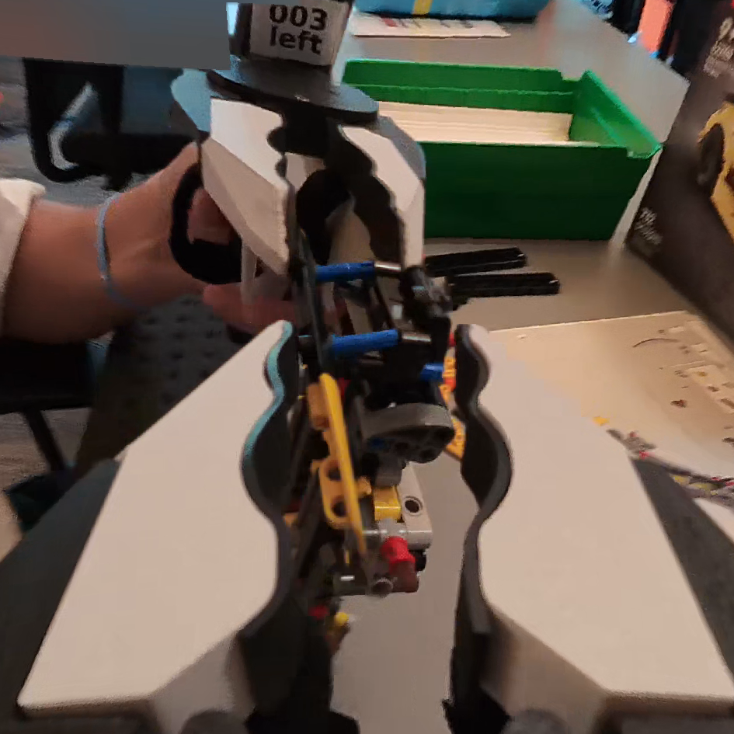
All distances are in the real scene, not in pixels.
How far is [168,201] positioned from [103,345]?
208 mm

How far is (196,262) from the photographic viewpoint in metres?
0.267

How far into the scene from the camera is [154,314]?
1.590ft

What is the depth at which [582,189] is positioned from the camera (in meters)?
0.598

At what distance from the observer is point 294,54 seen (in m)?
0.285

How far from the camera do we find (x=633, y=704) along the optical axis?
0.060 meters

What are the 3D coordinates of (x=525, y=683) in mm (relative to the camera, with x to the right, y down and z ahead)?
(17, 35, 67)

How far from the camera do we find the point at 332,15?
270 millimetres

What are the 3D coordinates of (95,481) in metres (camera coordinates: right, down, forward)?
(-0.039, 0.017, 0.090)

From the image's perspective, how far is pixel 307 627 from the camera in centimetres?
17.2

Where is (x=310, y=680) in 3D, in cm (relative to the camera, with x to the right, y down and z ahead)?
(-2.4, 12.9, 25.2)

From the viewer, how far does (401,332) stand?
0.511 ft

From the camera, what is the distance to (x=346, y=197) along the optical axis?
242 millimetres
